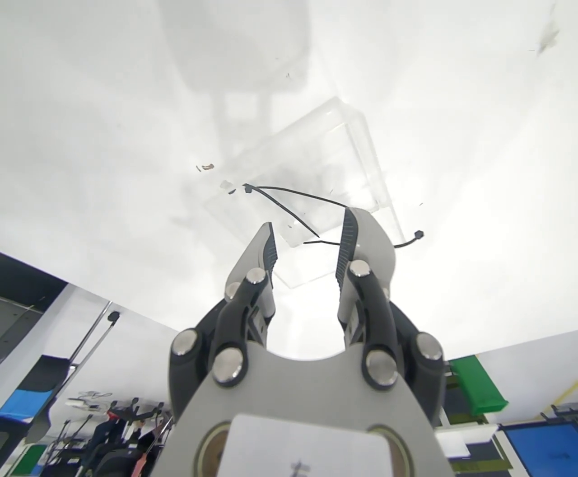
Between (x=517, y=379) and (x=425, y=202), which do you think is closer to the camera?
(x=425, y=202)

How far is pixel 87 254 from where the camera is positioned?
175 millimetres

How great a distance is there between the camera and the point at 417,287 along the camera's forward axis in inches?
9.60

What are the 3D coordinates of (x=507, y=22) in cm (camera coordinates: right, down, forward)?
(10.4, -10.4, 10.3)

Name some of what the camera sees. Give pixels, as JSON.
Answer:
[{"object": "clear tray", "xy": [361, 135]}]

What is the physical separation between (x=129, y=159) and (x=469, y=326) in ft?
1.518

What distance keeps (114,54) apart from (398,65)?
0.487 ft

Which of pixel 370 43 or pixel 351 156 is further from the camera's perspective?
pixel 351 156

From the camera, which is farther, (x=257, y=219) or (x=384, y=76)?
(x=257, y=219)

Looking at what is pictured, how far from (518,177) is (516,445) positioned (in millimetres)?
7126

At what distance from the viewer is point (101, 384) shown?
2011mm

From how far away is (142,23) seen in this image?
95mm

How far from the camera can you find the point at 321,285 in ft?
0.744

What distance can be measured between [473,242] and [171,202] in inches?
10.91

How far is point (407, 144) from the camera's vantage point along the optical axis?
0.453 feet

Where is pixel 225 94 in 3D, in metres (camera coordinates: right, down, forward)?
(-0.046, -0.073, 0.114)

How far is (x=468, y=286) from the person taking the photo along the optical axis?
0.815 feet

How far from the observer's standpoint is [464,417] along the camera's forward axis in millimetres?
1711
